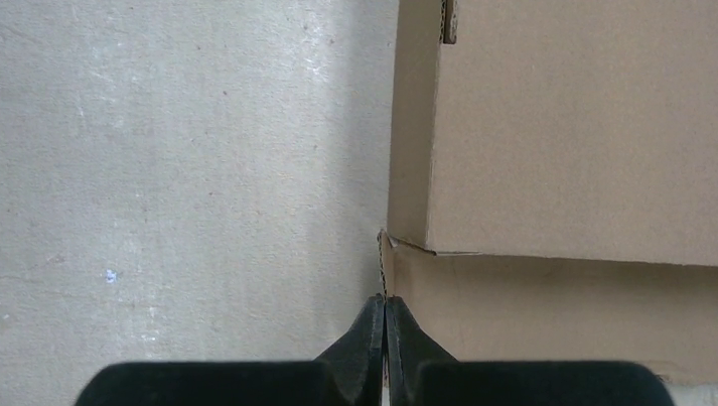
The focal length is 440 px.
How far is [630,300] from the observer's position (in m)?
0.185

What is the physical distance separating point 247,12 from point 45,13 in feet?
0.237

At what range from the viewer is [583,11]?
129mm

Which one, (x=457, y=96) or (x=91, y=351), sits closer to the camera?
(x=457, y=96)

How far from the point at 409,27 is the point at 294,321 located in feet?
0.423

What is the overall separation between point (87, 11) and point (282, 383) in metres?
0.191

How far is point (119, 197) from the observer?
0.175 metres

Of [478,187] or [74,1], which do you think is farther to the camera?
[74,1]

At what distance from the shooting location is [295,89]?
183 millimetres

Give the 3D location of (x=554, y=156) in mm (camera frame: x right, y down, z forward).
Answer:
(59, -14, 127)

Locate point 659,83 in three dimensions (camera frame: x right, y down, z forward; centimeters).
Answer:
(9.4, -3.8, 13.1)

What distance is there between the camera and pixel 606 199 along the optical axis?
12.9 cm

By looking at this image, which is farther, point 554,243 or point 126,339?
point 126,339

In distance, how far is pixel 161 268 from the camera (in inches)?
6.96

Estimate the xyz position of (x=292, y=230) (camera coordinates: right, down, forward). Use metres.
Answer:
(-0.027, 0.011, 0.183)

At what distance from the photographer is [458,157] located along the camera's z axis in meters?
0.125

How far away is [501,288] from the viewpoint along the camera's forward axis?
18.1 centimetres

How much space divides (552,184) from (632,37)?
53mm

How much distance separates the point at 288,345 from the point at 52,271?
9.3 centimetres

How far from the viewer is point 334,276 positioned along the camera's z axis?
18.5cm

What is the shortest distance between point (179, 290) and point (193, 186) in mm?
42
